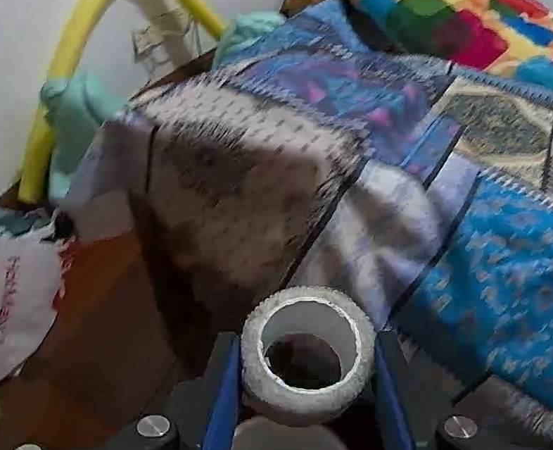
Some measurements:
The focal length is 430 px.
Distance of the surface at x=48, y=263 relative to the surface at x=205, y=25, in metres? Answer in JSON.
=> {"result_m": 0.862}
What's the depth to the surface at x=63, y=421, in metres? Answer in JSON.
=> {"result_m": 0.644}
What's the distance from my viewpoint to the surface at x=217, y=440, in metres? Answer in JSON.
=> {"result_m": 0.080}
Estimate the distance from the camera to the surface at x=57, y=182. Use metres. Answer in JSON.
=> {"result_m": 0.871}
